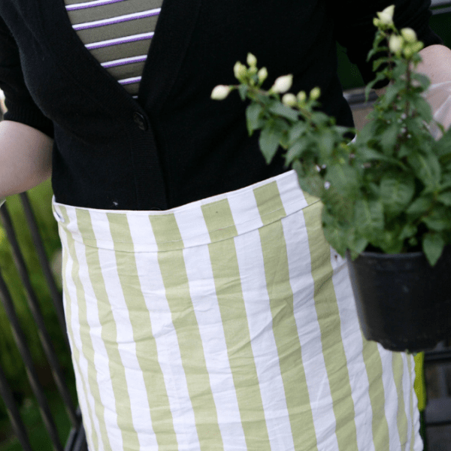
How long is the skirt waistband from one end to the other, in millimetres?
=> 341 millimetres
depth of the pot rim at (397, 255)
(in millimetres)
=> 939 millimetres
What's the depth to the skirt waistband, in millimetres?
=> 1159 millimetres
